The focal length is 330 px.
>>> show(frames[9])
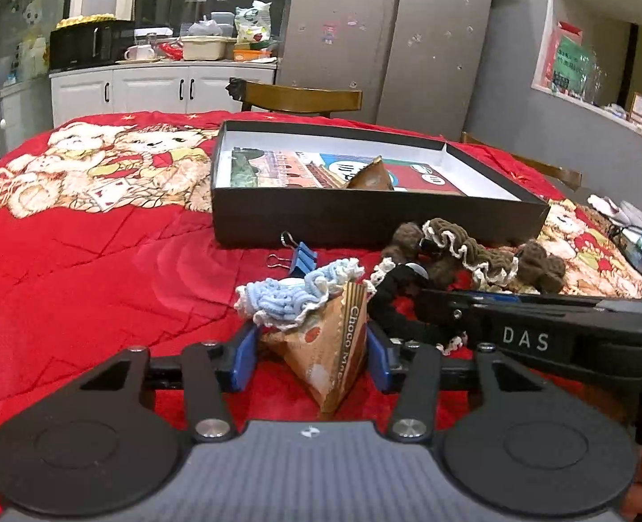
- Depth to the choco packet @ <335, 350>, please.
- 12.9 cm
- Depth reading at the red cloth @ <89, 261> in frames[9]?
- 18.9 cm
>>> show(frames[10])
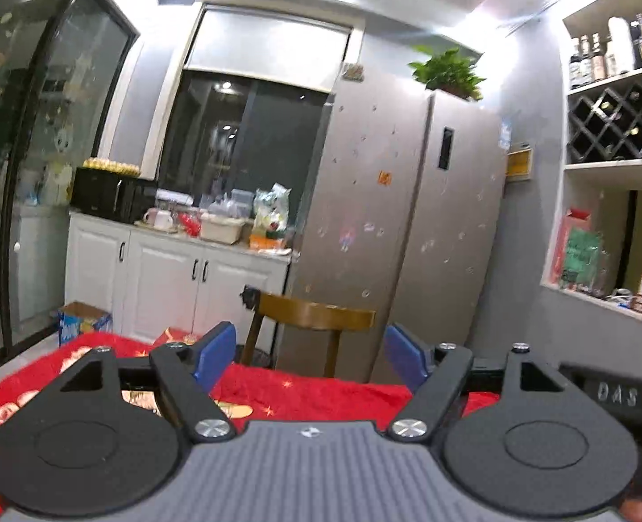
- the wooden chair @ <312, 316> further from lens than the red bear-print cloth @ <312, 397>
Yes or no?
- yes
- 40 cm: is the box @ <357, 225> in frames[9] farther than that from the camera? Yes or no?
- no
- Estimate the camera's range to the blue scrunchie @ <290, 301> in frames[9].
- 13.8 cm
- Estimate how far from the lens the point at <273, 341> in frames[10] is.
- 171.7 cm
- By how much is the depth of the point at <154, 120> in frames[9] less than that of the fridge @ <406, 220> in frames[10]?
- 96.3 cm
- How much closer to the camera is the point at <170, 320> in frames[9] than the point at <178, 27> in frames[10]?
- 165.0 cm
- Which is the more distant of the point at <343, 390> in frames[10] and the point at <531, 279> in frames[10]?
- the point at <531, 279> in frames[10]
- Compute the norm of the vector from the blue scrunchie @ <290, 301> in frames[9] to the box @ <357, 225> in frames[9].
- 11.4 cm
